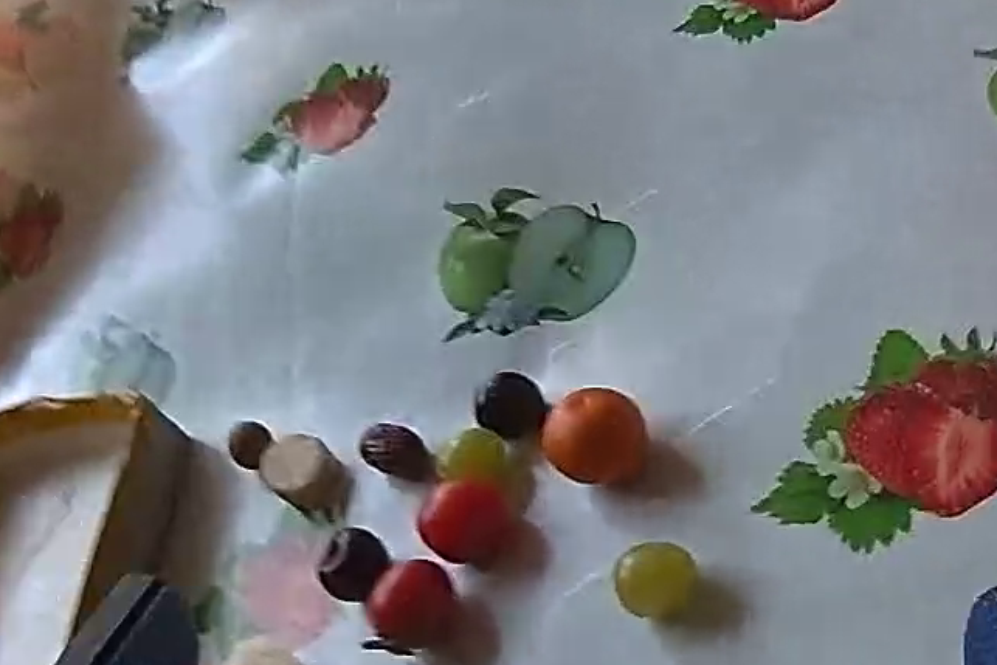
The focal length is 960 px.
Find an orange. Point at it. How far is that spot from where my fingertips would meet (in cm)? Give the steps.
Where the fingertips would meet: at (585, 576), depth ≈ 12.9 cm
Orange: at (591, 433), depth ≈ 32.7 cm
Forward = object depth - fingertip depth = 32.7 - 12.9 = 19.8 cm
Right of the fingertips ≈ 0.4 cm
Down from the fingertips ≈ 0.5 cm
Straight-line distance = sqrt(forward^2 + right^2 + down^2) = sqrt(19.8^2 + 0.4^2 + 0.5^2) = 19.8 cm
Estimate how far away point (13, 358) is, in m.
0.54
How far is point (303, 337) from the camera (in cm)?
45.4
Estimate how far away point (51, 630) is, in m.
0.41
